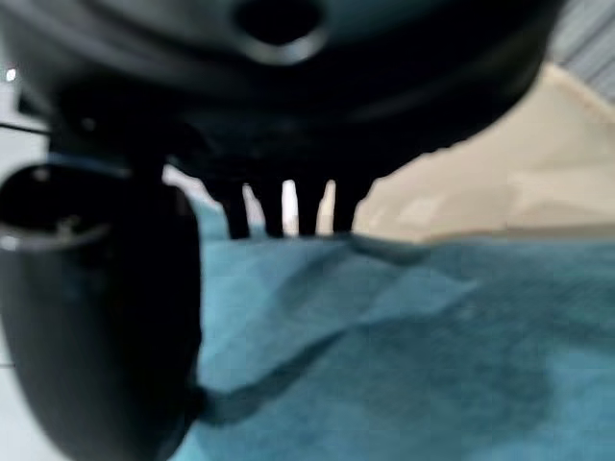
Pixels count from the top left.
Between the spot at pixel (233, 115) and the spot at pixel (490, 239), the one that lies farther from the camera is the spot at pixel (490, 239).
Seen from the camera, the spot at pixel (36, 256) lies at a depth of 2.0 inches.
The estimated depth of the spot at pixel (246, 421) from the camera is 2.9 inches.
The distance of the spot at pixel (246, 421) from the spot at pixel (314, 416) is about 0.7 inches.
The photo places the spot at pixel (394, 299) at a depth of 3.2 inches.
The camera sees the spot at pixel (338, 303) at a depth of 3.3 inches.
